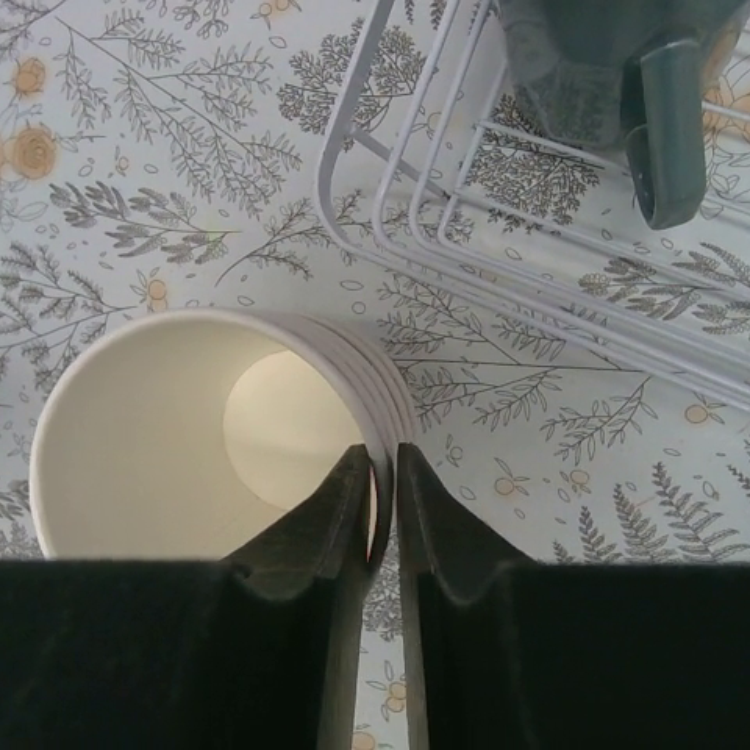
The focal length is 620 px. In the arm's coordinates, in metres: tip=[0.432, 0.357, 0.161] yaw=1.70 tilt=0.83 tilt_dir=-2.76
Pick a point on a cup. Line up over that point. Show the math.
Cup: pixel (611, 74)
Where the gripper would land: (382, 460)
Gap right in the picture ≈ 0.054 m
Gap up in the picture ≈ 0.104 m
Picture right, in the arm's axes = (cos(yaw), sin(yaw)) = (cos(1.70), sin(1.70)) = (-0.129, 0.992)
Picture up, in the arm's axes = (-sin(yaw), cos(yaw)) = (-0.992, -0.129)
Move = gap right × picture right + gap up × picture up = 0.054 × (-0.129, 0.992) + 0.104 × (-0.992, -0.129) = (-0.110, 0.040) m
Target = tip + move = (0.432, 0.357) + (-0.110, 0.040) = (0.322, 0.397) m
Length of the move = √((-0.110)² + 0.040²) = 0.117 m
Already lined up (within 0.02 m)? 0.117 ≥ 0.02, so no
